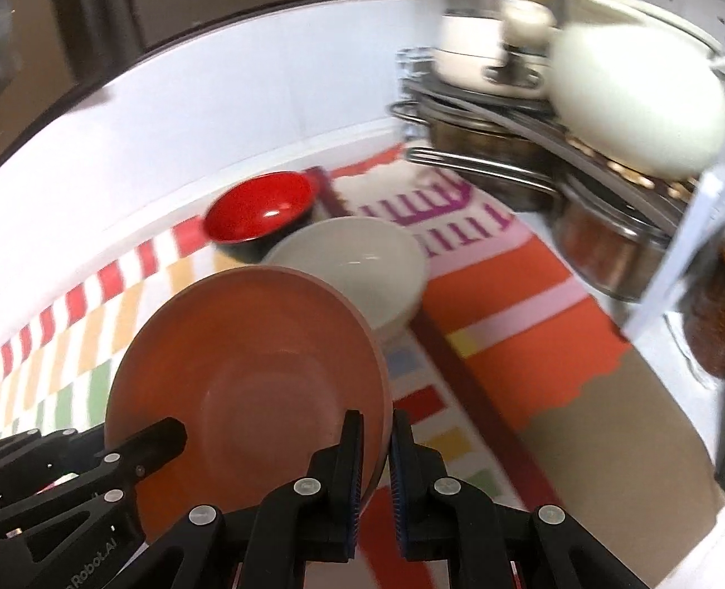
1. The surface at (200, 520) and the red bowl located at (261, 211): which is further from the camera? Answer in a sentence.
It would be the red bowl located at (261, 211).
2. Estimate the distance between the camera and the surface at (143, 231). Tell me briefly.
Roughly 15.6in from the viewpoint.
3. Depth-wise, the surface at (285, 465) or the white bowl located at (359, 267): which comes first? Tell me briefly.
Looks like the surface at (285, 465).
4. Is the surface at (562, 570) set back farther from the camera than the surface at (277, 332)?
no
5. Work out how far the surface at (282, 246) is from the camera's viewpoint. Tell me briefly.
11.2in, roughly.
6. please estimate depth for the surface at (374, 78)
Tell me briefly.
About 16.0in.
